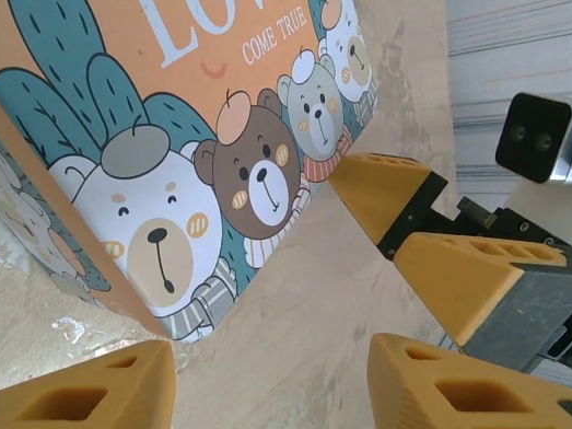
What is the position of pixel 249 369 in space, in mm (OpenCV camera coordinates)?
(-23, 98, 273)

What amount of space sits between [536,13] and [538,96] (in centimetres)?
44.6

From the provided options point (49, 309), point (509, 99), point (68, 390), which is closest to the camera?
point (68, 390)

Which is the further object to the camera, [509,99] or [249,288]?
[509,99]

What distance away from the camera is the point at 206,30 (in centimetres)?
13.4

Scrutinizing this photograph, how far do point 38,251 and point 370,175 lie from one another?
180 mm

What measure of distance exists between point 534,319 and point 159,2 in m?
0.17

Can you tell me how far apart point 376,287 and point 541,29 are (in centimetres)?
42.7

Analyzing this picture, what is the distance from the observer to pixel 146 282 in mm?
120

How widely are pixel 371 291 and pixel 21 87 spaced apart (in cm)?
36.2

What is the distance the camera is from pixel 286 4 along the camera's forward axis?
0.17 metres

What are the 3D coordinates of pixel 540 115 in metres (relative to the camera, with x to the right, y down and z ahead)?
(0.127, -0.050, 0.217)

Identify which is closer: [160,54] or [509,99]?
[160,54]

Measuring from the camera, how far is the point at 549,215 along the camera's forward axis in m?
0.22

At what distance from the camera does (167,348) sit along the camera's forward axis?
0.09 meters

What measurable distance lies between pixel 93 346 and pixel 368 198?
0.558 feet

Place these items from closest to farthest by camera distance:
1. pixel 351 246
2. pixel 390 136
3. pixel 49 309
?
pixel 49 309 < pixel 351 246 < pixel 390 136

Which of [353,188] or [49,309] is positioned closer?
[49,309]

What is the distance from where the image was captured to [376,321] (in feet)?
1.38

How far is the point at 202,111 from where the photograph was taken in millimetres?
135

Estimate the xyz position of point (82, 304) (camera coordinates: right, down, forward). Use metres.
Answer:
(-0.088, 0.039, 0.181)

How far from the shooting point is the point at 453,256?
15.9 centimetres

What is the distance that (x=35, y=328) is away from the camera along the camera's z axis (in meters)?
0.17
